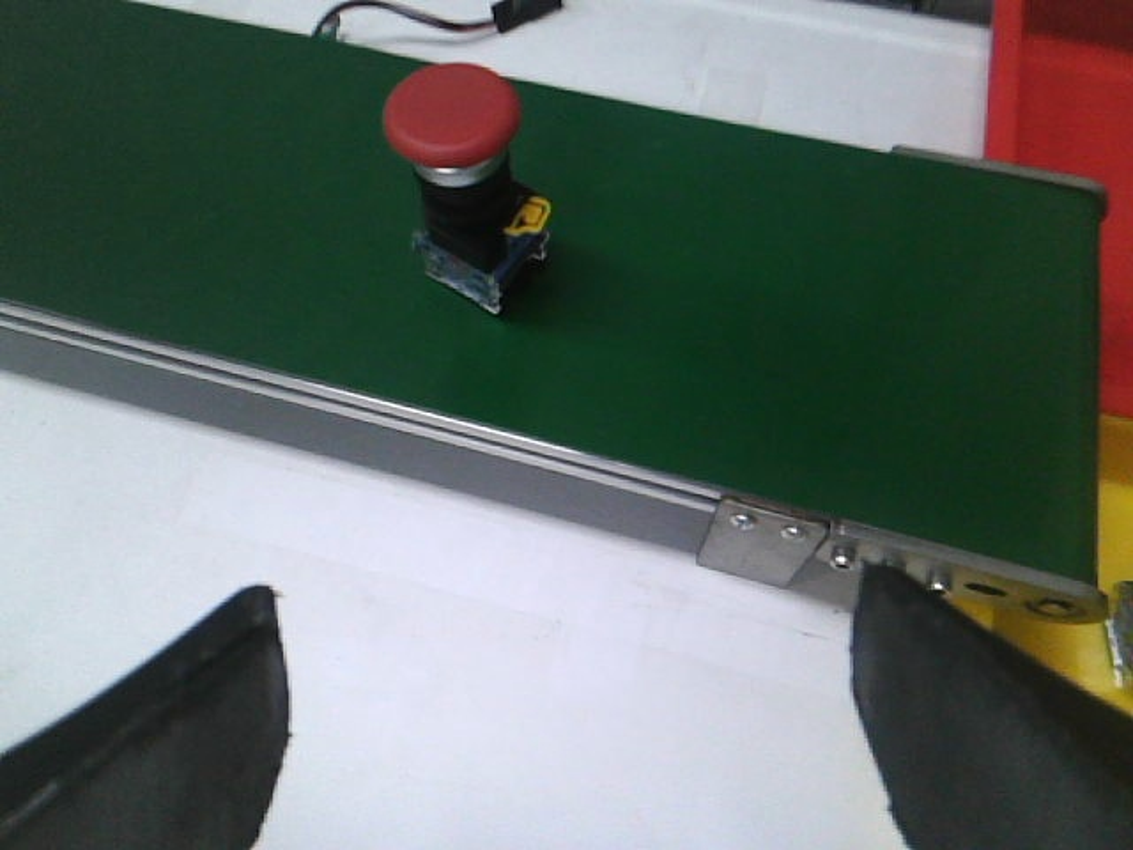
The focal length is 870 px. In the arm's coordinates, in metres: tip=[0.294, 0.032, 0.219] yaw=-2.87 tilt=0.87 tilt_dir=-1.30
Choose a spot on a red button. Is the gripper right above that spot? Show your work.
Red button: pixel (450, 115)
Spot straight below the gripper: (581, 799)
Gap right in the picture ≈ -0.032 m
Gap up in the picture ≈ 0.151 m
Picture right, in the arm's axes = (cos(yaw), sin(yaw)) = (cos(-2.87), sin(-2.87)) = (-0.963, -0.268)
Picture up, in the arm's axes = (-sin(yaw), cos(yaw)) = (0.268, -0.963)
Move = gap right · picture right + gap up · picture up = -0.032 · (-0.963, -0.268) + 0.151 · (0.268, -0.963) = (0.071, -0.137) m
New position = tip + move = (0.294, 0.032) + (0.071, -0.137) = (0.365, -0.105) m
Length of the move = √(0.071² + (-0.137)²) = 0.154 m
Lined up (within 0.02 m)? 0.154 ≥ 0.02, so no
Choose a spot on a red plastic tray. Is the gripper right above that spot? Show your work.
Red plastic tray: pixel (1059, 98)
Spot straight below the gripper: (581, 799)
Gap right in the picture ≈ 0.240 m
Gap up in the picture ≈ 0.310 m
Picture right, in the arm's axes = (cos(yaw), sin(yaw)) = (cos(-2.87), sin(-2.87)) = (-0.963, -0.268)
Picture up, in the arm's axes = (-sin(yaw), cos(yaw)) = (0.268, -0.963)
Move = gap right · picture right + gap up · picture up = 0.240 · (-0.963, -0.268) + 0.310 · (0.268, -0.963) = (-0.148, -0.363) m
New position = tip + move = (0.294, 0.032) + (-0.148, -0.363) = (0.146, -0.331) m
Length of the move = √((-0.148)² + (-0.363)²) = 0.392 m
Lined up (within 0.02 m)? 0.392 ≥ 0.02, so no
